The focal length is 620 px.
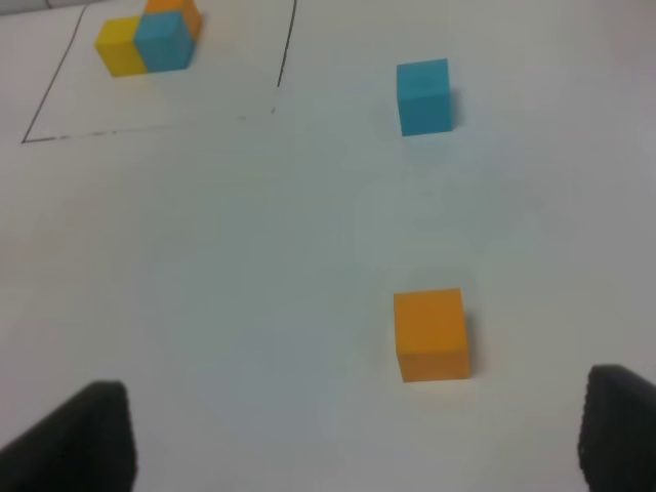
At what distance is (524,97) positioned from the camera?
500 mm

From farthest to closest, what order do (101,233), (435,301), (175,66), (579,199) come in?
1. (175,66)
2. (101,233)
3. (579,199)
4. (435,301)

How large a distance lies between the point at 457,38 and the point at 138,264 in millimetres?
344

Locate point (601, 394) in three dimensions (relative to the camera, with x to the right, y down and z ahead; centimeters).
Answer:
(4.8, 2.5, 10.9)

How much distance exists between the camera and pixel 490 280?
0.404m

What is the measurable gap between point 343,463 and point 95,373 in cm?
18.6

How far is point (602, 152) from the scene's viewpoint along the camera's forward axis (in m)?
0.449

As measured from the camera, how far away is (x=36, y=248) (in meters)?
0.512

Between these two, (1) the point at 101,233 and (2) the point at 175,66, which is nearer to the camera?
(1) the point at 101,233

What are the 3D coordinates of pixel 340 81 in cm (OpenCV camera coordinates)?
(1.4, -15.3, 56.2)

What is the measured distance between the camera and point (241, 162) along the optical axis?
0.524 m

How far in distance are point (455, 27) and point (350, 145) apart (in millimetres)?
169

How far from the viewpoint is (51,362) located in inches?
17.26

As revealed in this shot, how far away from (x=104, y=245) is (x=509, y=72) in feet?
1.194

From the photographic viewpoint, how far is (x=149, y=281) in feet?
1.525

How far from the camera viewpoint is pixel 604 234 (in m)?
0.408

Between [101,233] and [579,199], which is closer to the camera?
[579,199]

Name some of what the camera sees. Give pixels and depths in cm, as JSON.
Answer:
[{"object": "blue cube", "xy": [422, 97], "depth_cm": 47.0}, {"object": "orange cube", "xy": [431, 334], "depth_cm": 35.3}, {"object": "template", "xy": [149, 39], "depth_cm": 60.0}]
